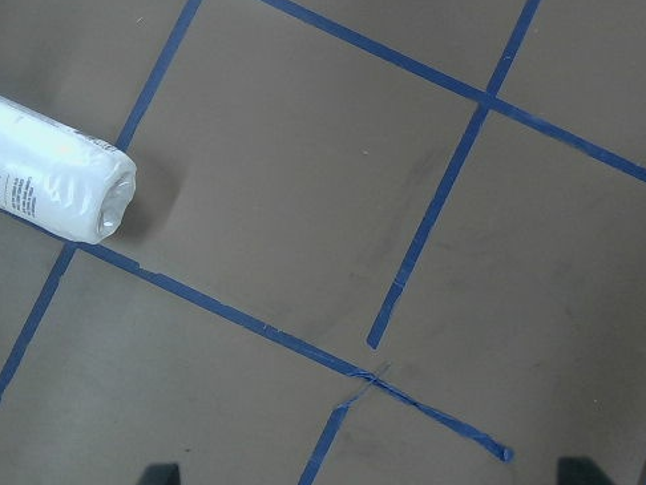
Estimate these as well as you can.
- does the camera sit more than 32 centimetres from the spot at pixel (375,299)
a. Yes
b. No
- a.
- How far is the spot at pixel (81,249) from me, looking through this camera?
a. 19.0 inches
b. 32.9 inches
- a.
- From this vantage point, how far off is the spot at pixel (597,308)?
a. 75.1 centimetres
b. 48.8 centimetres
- b.
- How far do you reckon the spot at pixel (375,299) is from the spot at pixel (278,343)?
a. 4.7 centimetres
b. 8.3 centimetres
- b.
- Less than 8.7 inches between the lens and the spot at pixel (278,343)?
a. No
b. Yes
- a.
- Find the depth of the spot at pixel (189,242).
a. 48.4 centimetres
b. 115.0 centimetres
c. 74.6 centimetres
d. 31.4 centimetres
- a.
